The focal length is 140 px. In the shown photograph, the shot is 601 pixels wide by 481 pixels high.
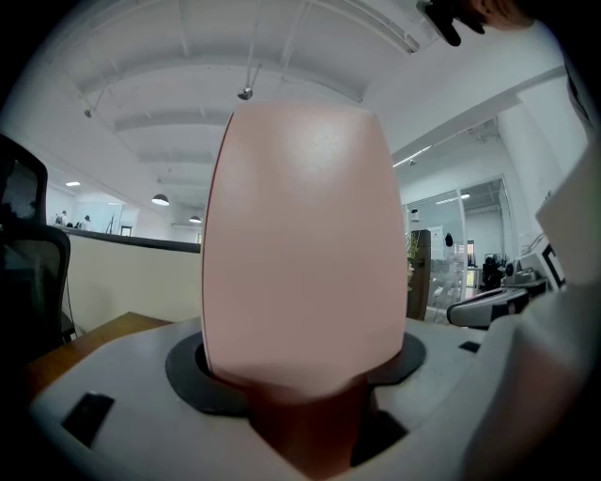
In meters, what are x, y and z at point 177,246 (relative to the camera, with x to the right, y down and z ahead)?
(-0.462, 0.022, 0.426)

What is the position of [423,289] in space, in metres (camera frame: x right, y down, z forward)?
(1.077, 0.437, 0.991)

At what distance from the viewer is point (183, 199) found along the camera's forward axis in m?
4.289

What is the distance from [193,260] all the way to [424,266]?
1571mm

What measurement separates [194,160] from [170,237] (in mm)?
3351

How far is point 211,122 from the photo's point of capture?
6.904ft

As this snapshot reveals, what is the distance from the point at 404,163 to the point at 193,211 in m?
6.805

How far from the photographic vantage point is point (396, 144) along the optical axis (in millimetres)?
1209

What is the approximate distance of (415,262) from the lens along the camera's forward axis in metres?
0.986

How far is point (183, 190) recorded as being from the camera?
387.1 cm

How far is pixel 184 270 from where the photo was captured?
414mm

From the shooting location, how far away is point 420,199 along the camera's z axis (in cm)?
247.1

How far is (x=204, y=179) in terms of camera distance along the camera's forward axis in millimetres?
3706

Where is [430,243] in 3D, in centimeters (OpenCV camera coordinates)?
(117.7, 2.8, 102.9)

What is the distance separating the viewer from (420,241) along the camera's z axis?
104.9 cm

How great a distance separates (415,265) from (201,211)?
6445mm
